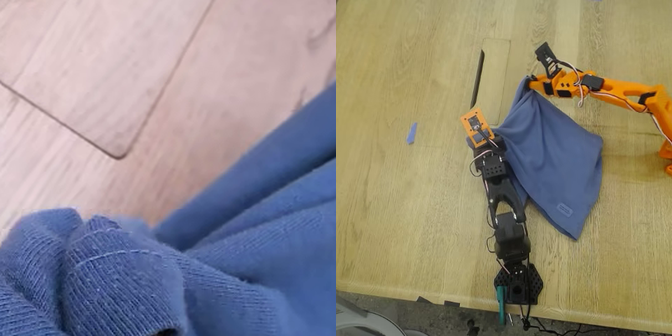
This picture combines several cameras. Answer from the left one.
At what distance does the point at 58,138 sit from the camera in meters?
0.19

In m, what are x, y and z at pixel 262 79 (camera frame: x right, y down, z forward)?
(0.051, -0.049, 0.259)

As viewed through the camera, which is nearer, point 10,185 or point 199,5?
point 10,185

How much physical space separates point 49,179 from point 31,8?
0.299ft

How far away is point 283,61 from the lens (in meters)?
0.27

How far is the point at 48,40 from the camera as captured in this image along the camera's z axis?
0.20 meters

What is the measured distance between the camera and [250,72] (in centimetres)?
25.6

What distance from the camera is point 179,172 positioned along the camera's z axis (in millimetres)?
209

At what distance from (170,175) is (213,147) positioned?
31 mm

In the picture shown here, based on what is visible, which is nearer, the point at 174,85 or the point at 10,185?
the point at 10,185

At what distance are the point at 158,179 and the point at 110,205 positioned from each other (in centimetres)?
2.8

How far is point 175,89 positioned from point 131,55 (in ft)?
0.09

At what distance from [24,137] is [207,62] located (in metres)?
0.11

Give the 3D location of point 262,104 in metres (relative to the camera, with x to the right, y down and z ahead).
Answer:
(0.049, -0.034, 0.251)

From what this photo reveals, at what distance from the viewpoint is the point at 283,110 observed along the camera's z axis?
25.6cm

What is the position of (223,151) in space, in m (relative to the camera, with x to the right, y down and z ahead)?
(0.027, -0.008, 0.226)

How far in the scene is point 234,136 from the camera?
0.765 feet

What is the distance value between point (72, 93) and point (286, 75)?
132 mm

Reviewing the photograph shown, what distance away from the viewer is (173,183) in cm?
20.5

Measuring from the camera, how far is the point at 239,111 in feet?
0.79
